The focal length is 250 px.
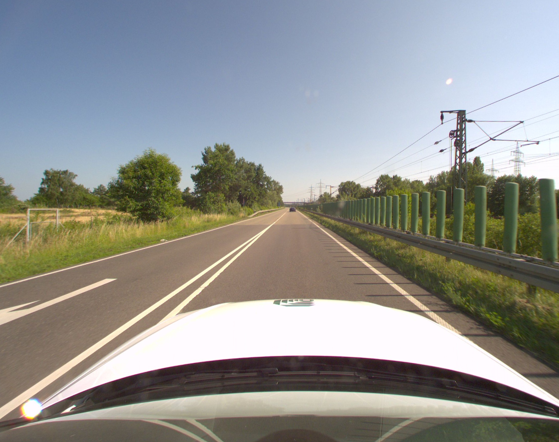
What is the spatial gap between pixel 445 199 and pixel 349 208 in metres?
9.95

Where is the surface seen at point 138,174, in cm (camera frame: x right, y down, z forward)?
(-928, -307, 1662)

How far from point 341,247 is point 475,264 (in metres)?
4.81

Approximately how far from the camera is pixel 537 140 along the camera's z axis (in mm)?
16690

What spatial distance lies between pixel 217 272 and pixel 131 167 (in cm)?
1396

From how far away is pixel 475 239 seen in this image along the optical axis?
15.6 feet

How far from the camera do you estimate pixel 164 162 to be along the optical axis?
55.7 ft

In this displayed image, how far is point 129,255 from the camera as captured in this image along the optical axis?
8499mm

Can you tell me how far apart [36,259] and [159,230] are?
24.7 ft

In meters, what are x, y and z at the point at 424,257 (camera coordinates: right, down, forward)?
(3.89, 0.95, 6.54)

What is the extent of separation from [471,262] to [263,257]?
17.0 feet

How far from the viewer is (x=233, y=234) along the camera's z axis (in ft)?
46.9

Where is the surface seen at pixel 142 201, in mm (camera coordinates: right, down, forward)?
(-9053, -1301, 16880)

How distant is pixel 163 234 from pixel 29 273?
818 cm

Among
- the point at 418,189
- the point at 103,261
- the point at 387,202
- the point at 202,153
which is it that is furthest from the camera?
the point at 418,189

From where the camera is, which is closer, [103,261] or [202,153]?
[103,261]

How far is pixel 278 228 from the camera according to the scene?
1777cm

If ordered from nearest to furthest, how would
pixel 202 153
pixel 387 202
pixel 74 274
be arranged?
pixel 74 274 → pixel 387 202 → pixel 202 153

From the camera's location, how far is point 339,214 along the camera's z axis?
1935cm

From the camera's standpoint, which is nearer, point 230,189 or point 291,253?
point 291,253

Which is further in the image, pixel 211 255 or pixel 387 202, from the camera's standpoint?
pixel 387 202

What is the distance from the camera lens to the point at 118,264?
7164 millimetres

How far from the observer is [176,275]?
19.3 ft
